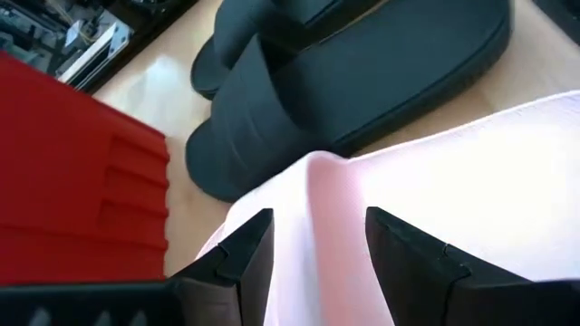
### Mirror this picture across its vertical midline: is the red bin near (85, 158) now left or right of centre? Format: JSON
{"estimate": "right"}

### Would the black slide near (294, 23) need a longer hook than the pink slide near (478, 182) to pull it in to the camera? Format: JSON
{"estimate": "yes"}

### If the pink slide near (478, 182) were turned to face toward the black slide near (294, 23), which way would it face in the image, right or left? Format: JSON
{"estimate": "left"}

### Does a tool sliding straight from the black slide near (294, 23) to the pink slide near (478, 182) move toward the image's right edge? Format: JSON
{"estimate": "yes"}

